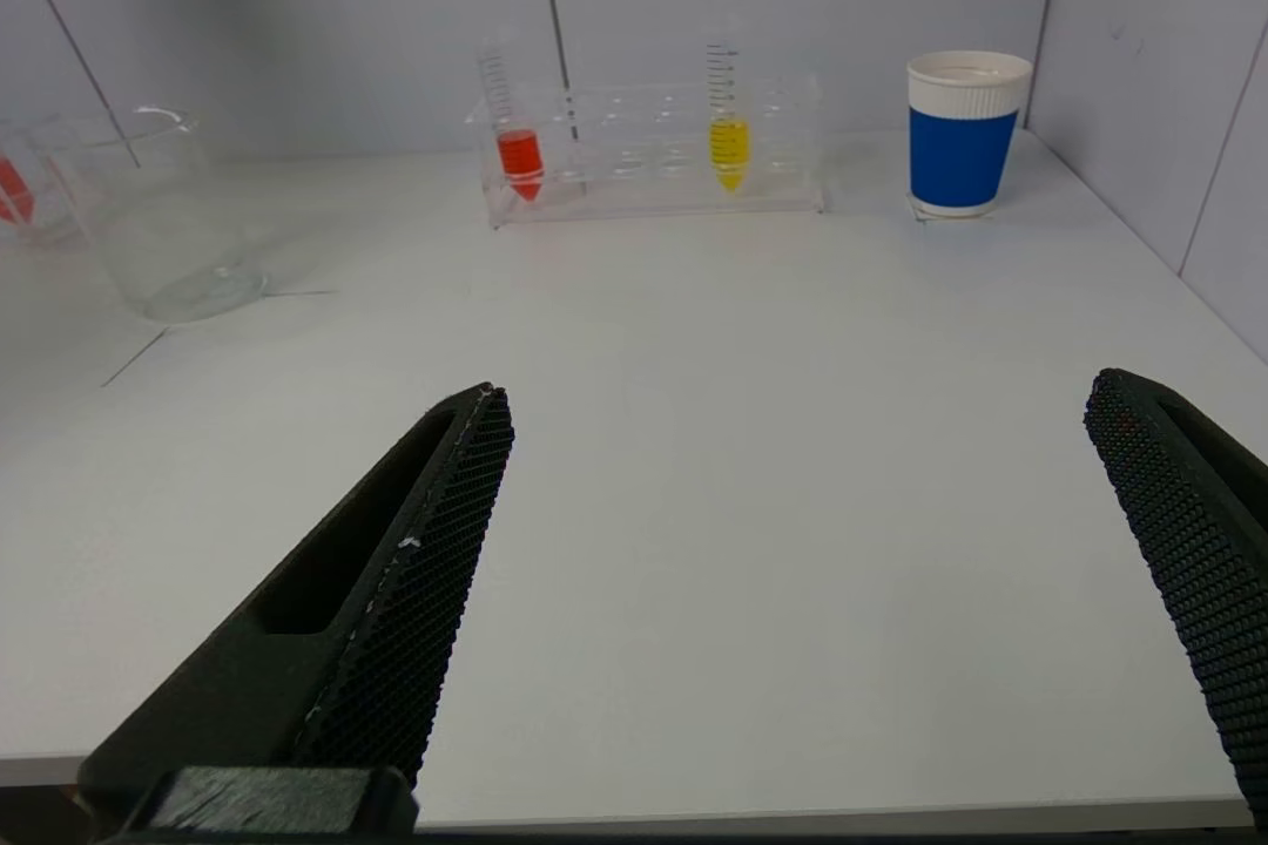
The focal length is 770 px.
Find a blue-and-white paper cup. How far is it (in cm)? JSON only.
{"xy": [966, 83], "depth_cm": 45.7}
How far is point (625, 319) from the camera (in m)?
0.429
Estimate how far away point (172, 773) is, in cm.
6.2
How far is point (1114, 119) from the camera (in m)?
0.516
